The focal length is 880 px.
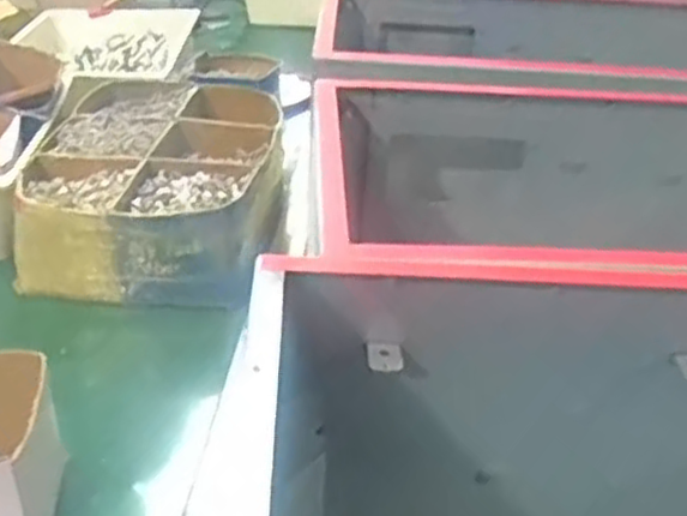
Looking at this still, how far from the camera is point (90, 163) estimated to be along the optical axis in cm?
104.6

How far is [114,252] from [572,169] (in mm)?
490

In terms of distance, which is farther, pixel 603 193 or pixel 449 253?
pixel 603 193

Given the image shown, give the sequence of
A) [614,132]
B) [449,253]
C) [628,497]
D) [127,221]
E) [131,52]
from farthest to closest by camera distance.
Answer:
1. [131,52]
2. [127,221]
3. [614,132]
4. [628,497]
5. [449,253]

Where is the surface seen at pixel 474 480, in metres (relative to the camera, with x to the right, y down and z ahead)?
(0.088, 0.151, 0.592)

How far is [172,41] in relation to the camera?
1504mm

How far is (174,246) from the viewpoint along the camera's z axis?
3.102ft

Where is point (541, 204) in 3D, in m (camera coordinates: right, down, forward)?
(0.195, -0.053, 0.860)

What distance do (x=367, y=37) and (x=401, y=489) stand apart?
69.0 cm

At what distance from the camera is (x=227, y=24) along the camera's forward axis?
193.5cm

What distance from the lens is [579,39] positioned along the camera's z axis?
1.197 metres

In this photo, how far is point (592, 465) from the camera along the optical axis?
609 mm

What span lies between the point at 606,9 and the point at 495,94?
437 millimetres

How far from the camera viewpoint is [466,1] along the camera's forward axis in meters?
1.128

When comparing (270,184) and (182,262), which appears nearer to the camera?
(182,262)

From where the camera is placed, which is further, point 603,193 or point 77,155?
point 77,155

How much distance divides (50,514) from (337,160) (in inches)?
14.28

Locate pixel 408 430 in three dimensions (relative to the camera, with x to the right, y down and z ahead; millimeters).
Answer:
(41, 108, 552)

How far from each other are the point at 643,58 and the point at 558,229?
46.7 cm

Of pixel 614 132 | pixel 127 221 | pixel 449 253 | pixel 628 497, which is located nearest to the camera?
pixel 449 253

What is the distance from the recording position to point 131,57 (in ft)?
4.793

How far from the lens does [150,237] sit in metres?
0.939

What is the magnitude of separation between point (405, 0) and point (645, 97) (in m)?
0.451
